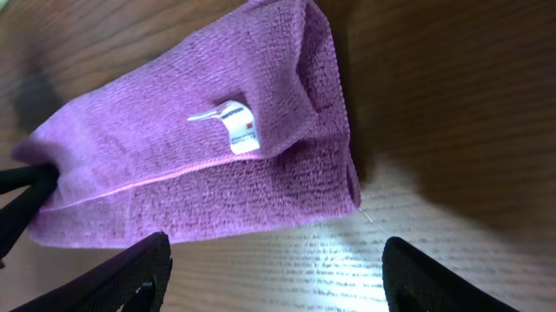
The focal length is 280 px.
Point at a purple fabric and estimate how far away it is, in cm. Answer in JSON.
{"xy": [155, 177], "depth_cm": 16.8}
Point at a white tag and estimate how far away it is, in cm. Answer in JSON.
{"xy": [230, 112], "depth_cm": 12.5}
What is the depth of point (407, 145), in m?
0.12
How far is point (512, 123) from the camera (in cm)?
10.0
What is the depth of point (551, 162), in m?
0.10
